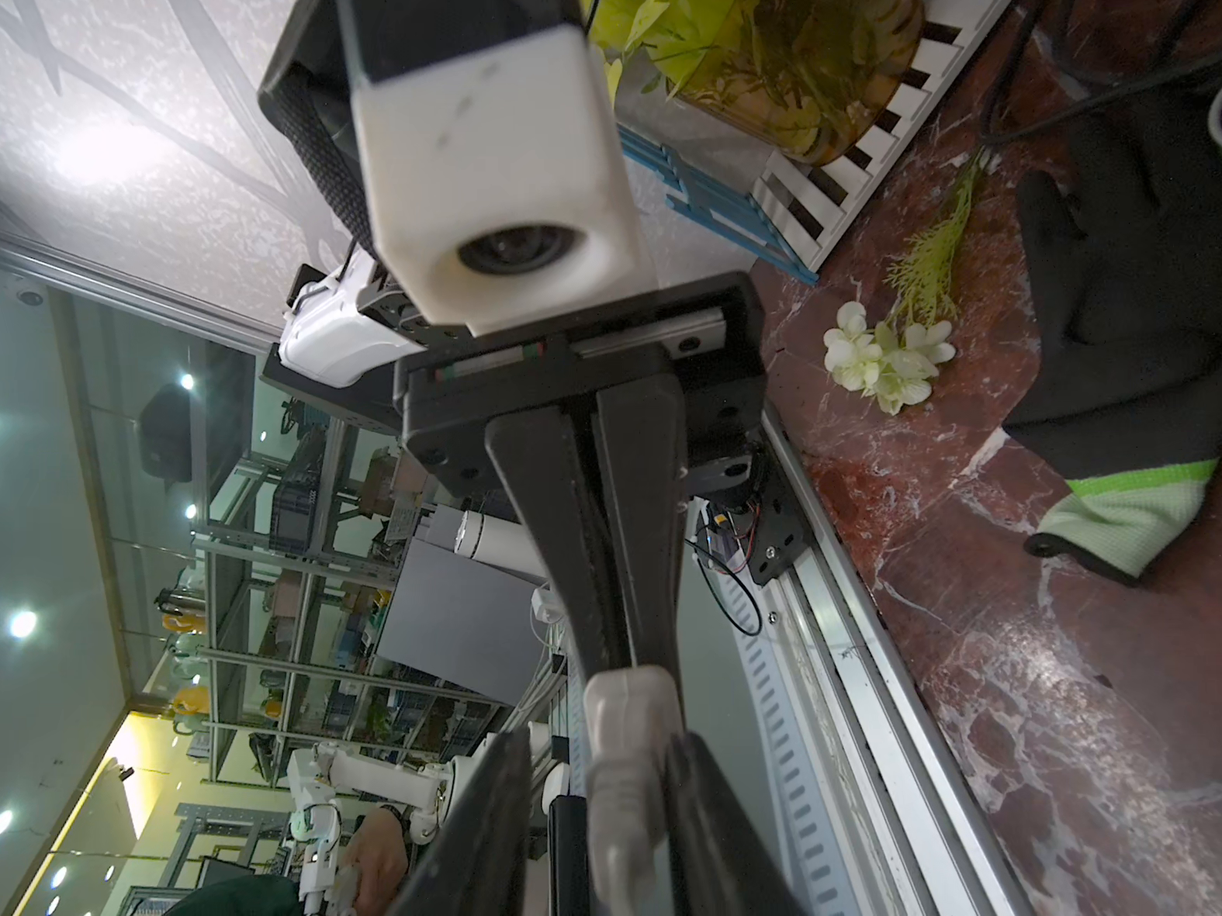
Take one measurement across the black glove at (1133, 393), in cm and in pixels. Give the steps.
True size ≈ 22.9 cm
Opposite edges: (1110, 577), (1171, 96)
Size in the image = sqrt((1171 - 1110)^2 + (577 - 96)^2) = 485 px
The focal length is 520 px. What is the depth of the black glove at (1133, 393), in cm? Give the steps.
Distance from the camera = focal length * true size / size in the image = 520 * 22.9 / 485 = 24.6 cm
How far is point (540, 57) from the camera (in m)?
0.061
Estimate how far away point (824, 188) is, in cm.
51.6
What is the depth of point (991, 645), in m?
0.285
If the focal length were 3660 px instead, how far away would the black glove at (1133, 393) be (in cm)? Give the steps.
Distance from the camera = focal length * true size / size in the image = 3660 * 22.9 / 485 = 172.8 cm
